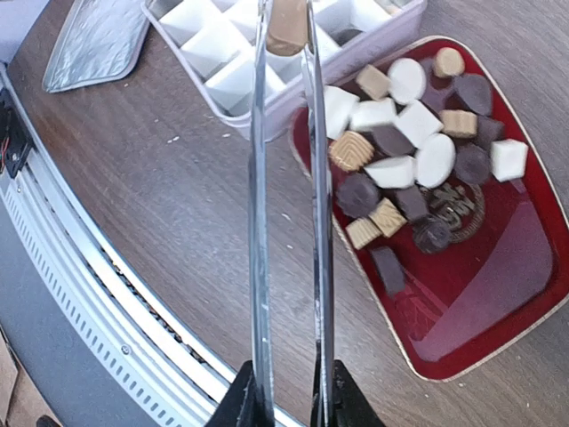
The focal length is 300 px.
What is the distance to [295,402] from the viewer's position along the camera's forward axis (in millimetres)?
228

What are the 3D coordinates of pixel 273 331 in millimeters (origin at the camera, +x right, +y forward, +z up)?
(-13, 234, -98)

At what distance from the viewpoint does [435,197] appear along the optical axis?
0.208 metres

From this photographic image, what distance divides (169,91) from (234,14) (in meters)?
0.103

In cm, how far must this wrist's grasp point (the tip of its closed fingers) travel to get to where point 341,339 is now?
14.4

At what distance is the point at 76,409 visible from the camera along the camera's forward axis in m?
0.279

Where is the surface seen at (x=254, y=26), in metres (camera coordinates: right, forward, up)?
(-0.028, 0.212, 0.150)

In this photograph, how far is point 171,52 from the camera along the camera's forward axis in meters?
0.264

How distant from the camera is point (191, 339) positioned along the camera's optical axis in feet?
0.817

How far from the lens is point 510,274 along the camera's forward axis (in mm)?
195

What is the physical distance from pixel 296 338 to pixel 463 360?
138mm

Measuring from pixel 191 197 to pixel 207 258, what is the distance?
0.179ft

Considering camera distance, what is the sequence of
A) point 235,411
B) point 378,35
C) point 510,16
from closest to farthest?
point 235,411 → point 378,35 → point 510,16

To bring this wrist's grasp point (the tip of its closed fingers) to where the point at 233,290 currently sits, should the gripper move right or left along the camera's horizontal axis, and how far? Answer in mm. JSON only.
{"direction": "left", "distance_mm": 48}

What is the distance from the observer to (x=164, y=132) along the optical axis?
26.0 centimetres

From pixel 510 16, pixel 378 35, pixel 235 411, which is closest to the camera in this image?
pixel 235 411

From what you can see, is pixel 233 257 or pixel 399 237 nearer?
pixel 399 237

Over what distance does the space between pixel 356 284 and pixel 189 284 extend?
0.141 m

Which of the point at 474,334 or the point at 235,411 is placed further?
the point at 474,334

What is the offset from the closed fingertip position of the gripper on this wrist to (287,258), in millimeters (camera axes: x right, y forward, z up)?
(-3, 141, 18)

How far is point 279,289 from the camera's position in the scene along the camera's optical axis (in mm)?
234

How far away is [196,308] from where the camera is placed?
0.248m

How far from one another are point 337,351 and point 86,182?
30.4 centimetres

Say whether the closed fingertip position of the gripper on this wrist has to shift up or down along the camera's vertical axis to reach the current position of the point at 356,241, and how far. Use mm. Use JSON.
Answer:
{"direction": "up", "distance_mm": 34}

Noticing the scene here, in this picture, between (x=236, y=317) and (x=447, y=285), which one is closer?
(x=447, y=285)

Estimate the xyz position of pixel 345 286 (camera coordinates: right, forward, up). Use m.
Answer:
(0.043, 0.224, -0.057)

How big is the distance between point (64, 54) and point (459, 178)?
0.489 m
